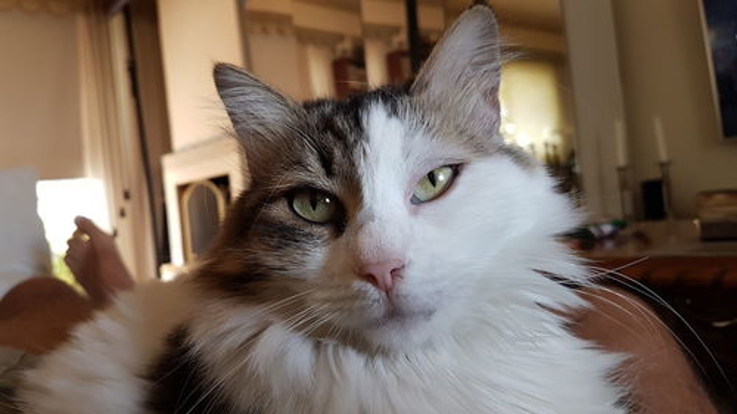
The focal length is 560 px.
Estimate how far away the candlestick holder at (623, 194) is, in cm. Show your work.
Endpoints: (622, 163), (627, 220)
Real size ≈ 24.9 cm
Size in the image = √((627 - 622)² + (220 - 163)²) = 57 px
Depth = focal length × real size / size in the image = 560 × 24.9 / 57 = 244.6 cm
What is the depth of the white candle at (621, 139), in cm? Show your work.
Endpoints: (619, 118), (622, 166)
Real size ≈ 21.0 cm
Size in the image = √((622 - 619)² + (166 - 118)²) = 48 px
Depth = focal length × real size / size in the image = 560 × 21.0 / 48 = 245.0 cm
